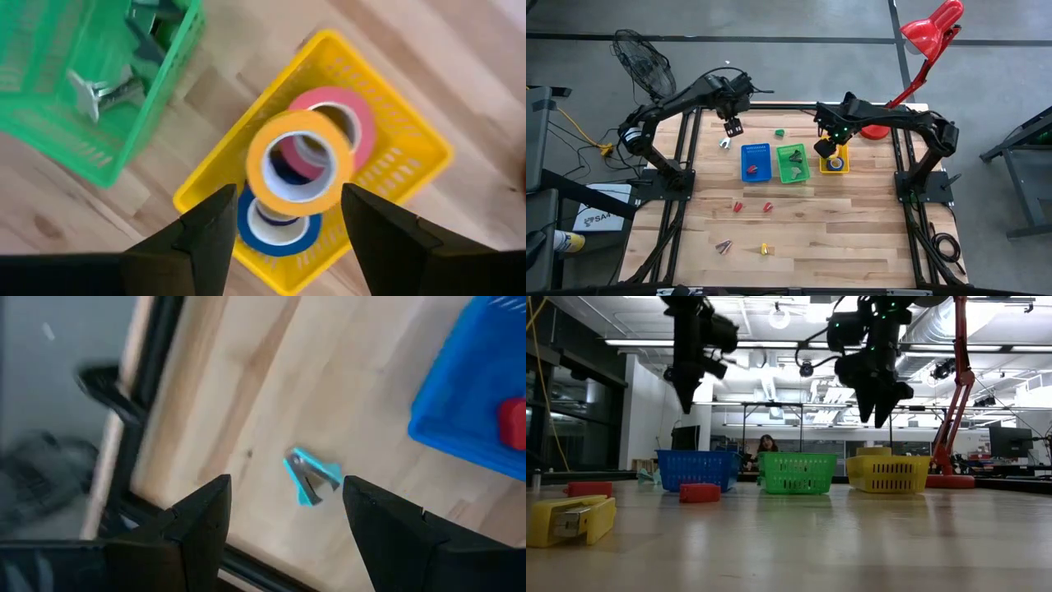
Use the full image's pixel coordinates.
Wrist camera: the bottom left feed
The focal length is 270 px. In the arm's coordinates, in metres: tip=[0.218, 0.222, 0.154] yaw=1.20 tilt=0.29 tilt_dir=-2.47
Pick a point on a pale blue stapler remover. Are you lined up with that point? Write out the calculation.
Pale blue stapler remover: pixel (302, 474)
Going straight down, the gripper lands at: (316, 435)
Gap right in the picture: about -0.012 m
Gap up in the picture: about -0.040 m
Picture right, in the arm's axes = (cos(yaw), sin(yaw)) = (cos(1.20), sin(1.20)) = (0.362, 0.932)
Picture up, in the arm's axes = (-sin(yaw), cos(yaw)) = (-0.932, 0.362)
Move = gap right * picture right + gap up * picture up = -0.012 * (0.362, 0.932) + (-0.040) * (-0.932, 0.362) = (0.033, -0.026) m
Goal = tip + move = (0.218, 0.222) + (0.033, -0.026) = (0.251, 0.196) m
Distance to move = sqrt(0.033^2 + (-0.026)^2) = 0.042 m
Lined up (within 0.02 m)? 0.042 >= 0.02, so no
